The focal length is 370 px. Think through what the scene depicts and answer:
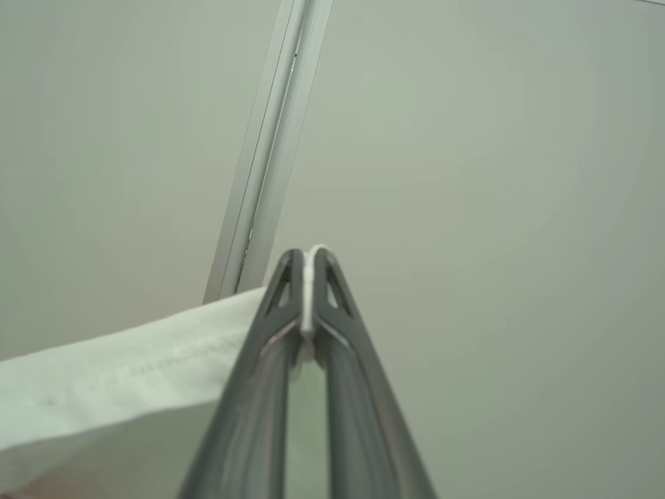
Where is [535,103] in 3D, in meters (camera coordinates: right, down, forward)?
(0.273, -0.197, 0.493)

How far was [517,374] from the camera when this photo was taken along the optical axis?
47.4 cm

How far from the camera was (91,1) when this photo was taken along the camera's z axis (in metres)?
0.511

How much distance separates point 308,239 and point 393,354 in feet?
0.614

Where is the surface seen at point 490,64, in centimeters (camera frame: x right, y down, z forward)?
(21.8, -25.6, 50.1)

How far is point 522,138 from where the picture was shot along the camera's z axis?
0.491m

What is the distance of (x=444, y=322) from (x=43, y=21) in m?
0.736

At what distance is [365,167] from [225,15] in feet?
1.021

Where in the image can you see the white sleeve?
(84, 394)

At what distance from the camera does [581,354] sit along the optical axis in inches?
18.64

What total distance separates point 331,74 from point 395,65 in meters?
0.091

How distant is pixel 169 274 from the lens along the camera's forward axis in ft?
1.591

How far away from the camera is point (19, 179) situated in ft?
1.602

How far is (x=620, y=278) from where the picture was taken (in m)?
0.476

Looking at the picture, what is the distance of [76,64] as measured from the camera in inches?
19.84
